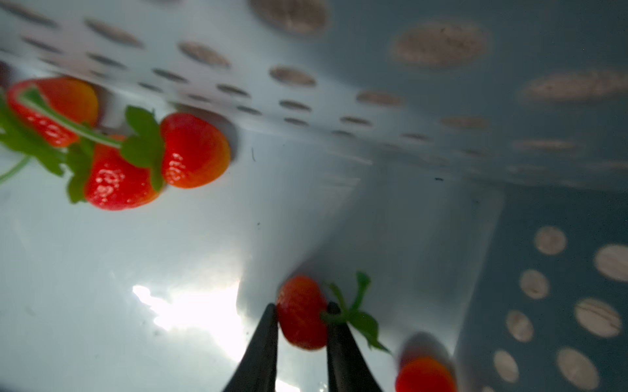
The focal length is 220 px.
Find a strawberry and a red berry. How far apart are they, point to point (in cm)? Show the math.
Strawberry: pixel (197, 157), depth ≈ 7.4 cm
Red berry: pixel (302, 302), depth ≈ 8.3 cm
Gap in the image plane ≈ 6.1 cm
Depth gap = 8.3 − 7.4 = 0.9 cm
Straight-line distance = √(gap in the image plane² + depth gap²) = √(6.1² + 0.9²) = 6.2 cm
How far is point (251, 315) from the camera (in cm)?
9.7
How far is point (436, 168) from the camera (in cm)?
8.4
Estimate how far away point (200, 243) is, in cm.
9.3
